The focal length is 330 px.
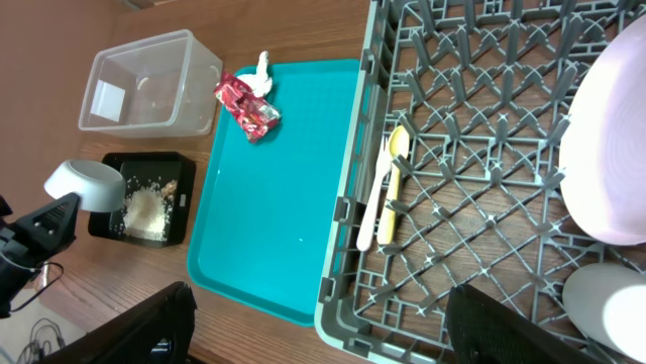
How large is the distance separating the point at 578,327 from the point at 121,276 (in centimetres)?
78.3

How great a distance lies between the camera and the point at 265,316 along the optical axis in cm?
51.9

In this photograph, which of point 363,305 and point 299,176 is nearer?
point 363,305

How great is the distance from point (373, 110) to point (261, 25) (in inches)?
14.05

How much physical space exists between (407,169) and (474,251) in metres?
0.128

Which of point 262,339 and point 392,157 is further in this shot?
point 262,339

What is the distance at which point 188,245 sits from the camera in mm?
627

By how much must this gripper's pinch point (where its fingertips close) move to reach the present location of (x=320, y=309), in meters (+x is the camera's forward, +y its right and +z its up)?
(0.280, 0.000, -0.113)

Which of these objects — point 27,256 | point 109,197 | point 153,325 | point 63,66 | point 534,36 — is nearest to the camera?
point 153,325

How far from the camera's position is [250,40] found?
2.163ft

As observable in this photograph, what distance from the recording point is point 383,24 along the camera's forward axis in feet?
1.440

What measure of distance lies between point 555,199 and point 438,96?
191 millimetres

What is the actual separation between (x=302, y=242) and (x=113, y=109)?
0.590 meters

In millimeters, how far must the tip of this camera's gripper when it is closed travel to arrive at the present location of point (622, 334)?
283

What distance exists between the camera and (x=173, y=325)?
0.269ft

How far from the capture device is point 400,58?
1.606ft

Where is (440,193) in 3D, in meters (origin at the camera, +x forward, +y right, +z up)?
(0.427, 0.157, -0.017)

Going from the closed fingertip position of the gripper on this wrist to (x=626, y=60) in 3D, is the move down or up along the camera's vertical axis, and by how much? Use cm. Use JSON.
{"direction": "up", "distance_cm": 14.2}

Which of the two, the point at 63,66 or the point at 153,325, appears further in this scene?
the point at 63,66

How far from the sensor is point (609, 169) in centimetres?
30.1

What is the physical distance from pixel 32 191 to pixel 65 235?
0.453m

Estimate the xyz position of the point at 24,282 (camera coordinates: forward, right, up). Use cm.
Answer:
(49.2, -44.8, -15.5)

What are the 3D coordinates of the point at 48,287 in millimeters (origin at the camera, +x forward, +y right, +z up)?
(820, -686, -271)

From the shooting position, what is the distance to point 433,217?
1.391ft

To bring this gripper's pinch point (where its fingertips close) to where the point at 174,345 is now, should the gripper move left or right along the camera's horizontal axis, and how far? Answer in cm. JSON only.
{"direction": "left", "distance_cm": 3.7}

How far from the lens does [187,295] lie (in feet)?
0.301

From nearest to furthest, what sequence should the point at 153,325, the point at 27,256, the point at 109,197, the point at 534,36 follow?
1. the point at 153,325
2. the point at 534,36
3. the point at 27,256
4. the point at 109,197
